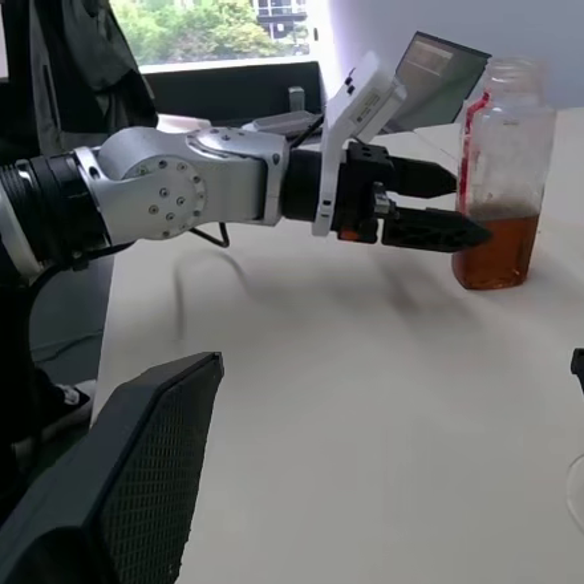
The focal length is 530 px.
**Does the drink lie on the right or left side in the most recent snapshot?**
Right

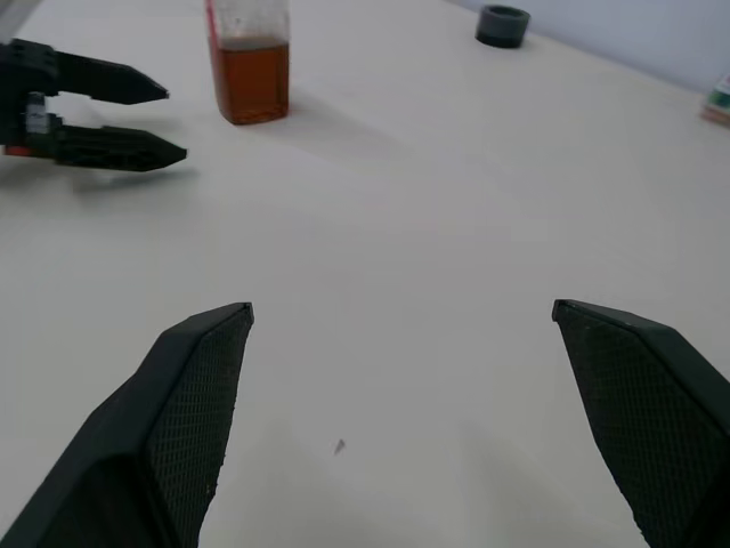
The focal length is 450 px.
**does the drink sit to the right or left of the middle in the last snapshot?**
Left

